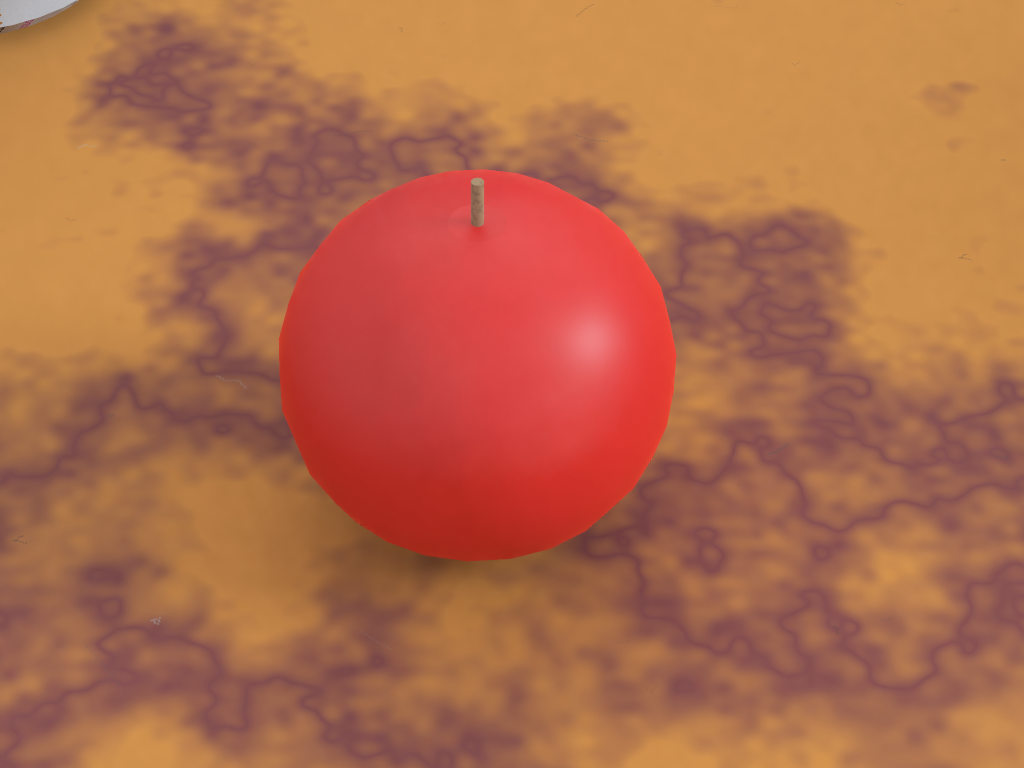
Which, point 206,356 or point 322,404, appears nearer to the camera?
point 322,404

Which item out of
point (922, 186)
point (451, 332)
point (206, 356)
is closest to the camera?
point (451, 332)

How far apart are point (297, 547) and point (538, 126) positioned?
6.18 inches

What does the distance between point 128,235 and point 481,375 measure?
159 mm

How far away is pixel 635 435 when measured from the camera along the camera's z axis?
0.492 metres

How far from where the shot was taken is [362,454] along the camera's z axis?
484mm

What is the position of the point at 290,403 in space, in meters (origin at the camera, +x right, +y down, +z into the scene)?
(-0.044, 0.004, 0.499)

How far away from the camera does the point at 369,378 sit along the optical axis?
1.571 feet

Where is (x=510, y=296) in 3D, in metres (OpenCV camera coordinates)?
(0.000, -0.017, 0.478)

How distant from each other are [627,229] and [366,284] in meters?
0.136

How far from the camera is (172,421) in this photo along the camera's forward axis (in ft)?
1.820

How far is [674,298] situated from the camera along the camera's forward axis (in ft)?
1.927

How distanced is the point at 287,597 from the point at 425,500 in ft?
0.159

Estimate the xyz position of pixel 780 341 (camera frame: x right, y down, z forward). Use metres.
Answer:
(0.062, -0.010, 0.577)

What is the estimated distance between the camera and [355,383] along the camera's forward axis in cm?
48.1

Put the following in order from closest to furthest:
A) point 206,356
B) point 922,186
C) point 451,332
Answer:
point 451,332, point 206,356, point 922,186

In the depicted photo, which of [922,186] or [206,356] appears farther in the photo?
[922,186]

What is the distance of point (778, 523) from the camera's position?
53.4 cm

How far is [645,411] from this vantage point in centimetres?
49.3

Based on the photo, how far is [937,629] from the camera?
1.680ft

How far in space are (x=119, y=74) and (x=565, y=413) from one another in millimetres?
223

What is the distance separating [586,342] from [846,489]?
90 millimetres

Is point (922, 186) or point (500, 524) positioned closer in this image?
point (500, 524)
